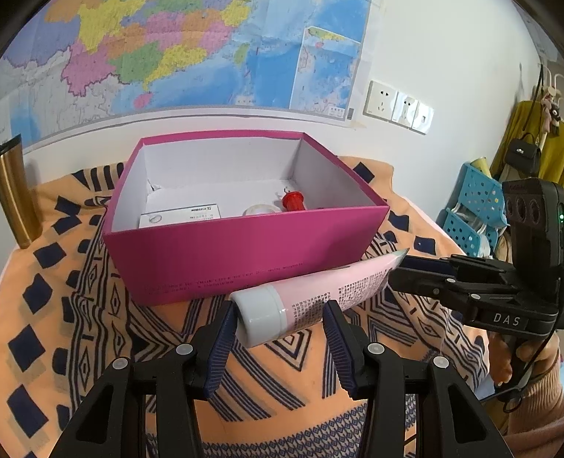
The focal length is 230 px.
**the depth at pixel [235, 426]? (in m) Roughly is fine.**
I'd say 0.13 m.

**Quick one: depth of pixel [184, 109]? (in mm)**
338 mm.

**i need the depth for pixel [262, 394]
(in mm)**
Maybe 159 mm.

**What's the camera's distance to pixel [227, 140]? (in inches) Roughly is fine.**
The camera is 14 in from pixel [227, 140].

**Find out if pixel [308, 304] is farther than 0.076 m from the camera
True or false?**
True.

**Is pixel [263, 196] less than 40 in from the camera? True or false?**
True.

